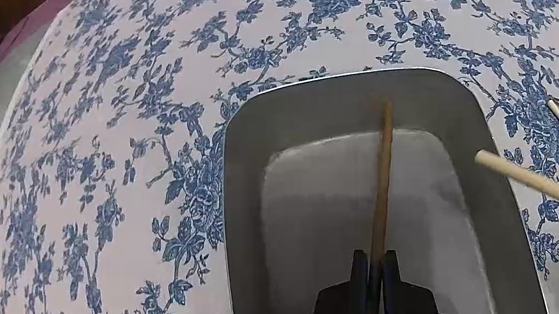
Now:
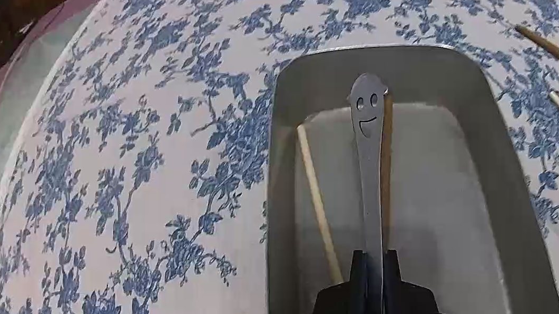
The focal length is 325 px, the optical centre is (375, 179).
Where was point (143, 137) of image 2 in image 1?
[100, 187]
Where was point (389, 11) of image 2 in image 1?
[360, 10]
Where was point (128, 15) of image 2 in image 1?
[81, 34]
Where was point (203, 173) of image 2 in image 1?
[164, 233]
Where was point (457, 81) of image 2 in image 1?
[444, 107]
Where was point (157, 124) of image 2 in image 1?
[113, 170]
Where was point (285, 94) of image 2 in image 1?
[239, 146]
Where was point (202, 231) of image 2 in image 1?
[174, 300]
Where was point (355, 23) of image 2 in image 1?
[321, 28]
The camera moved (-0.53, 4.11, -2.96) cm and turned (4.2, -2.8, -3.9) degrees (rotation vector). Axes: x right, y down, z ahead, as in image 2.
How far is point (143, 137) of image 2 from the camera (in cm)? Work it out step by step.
In image 1: (100, 187)
Lens distortion: too large to triangulate
Estimated depth ≈ 22.0 cm
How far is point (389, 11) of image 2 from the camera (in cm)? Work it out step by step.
In image 1: (360, 10)
Lens distortion: too large to triangulate
Estimated depth ≈ 29.6 cm
